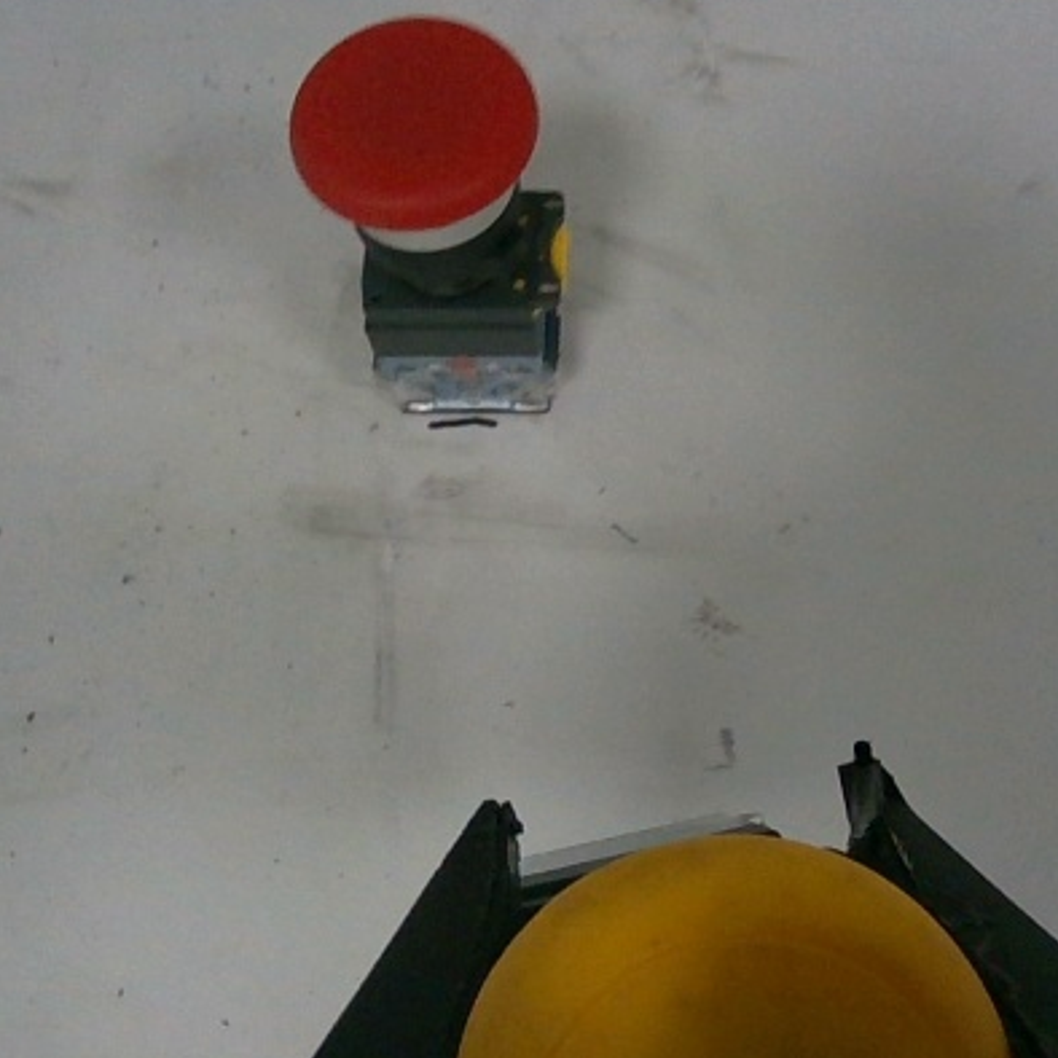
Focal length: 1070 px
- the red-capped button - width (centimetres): 4
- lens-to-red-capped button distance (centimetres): 16
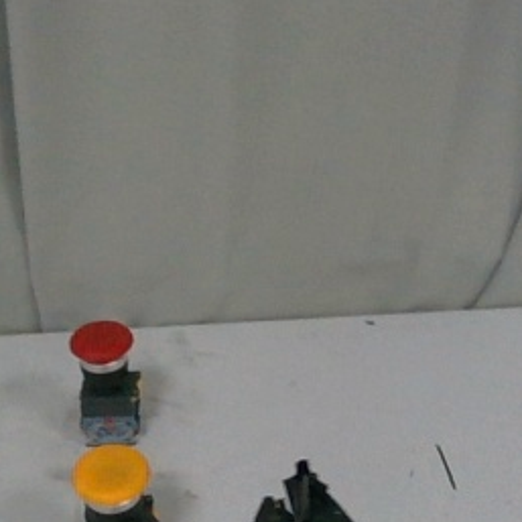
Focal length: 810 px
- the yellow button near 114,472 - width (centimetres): 4
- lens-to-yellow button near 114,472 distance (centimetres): 39
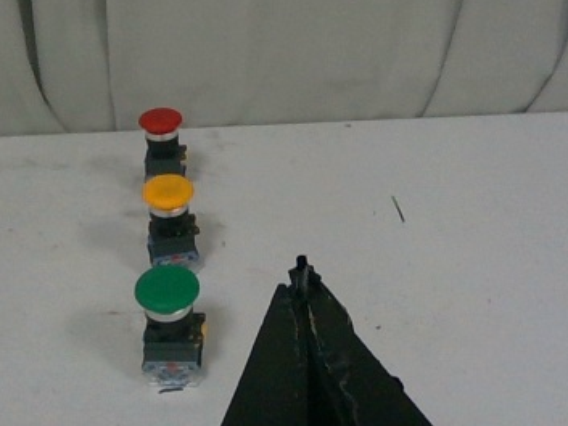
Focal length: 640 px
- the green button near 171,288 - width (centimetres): 4
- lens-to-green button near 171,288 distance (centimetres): 37
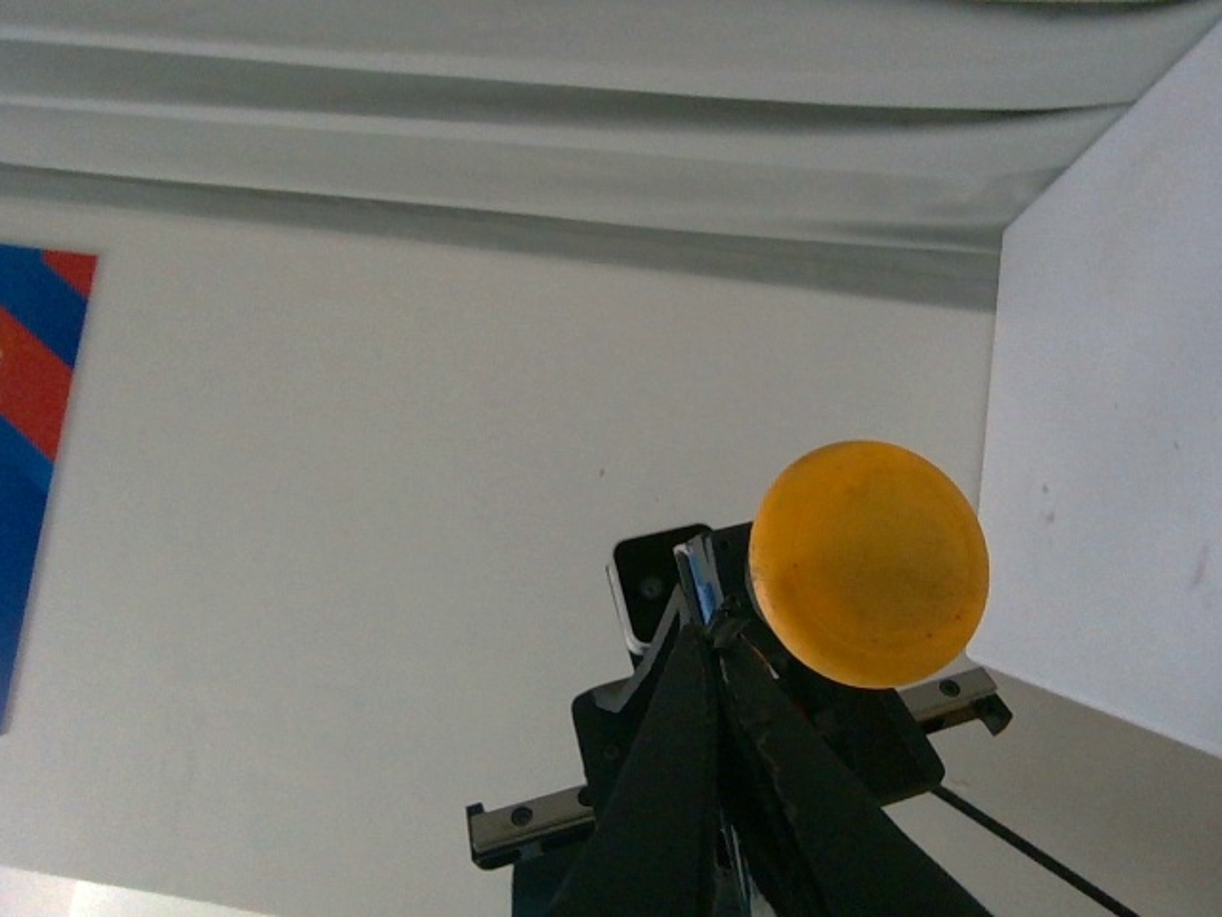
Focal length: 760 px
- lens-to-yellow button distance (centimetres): 11
